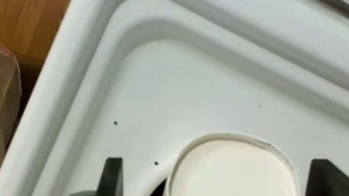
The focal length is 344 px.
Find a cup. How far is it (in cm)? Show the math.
Position in the image: (233, 194)
Edge pixels: (164, 190), (300, 190)
Size in the image = 300 - 164 = 136 px
Physical size ~ 6.0 cm
Distance = focal length * physical size / size in the image = 344 * 6.0 / 136 = 15.2 cm
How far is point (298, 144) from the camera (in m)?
0.211
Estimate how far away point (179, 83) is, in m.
0.203
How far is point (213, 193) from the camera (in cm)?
15.4
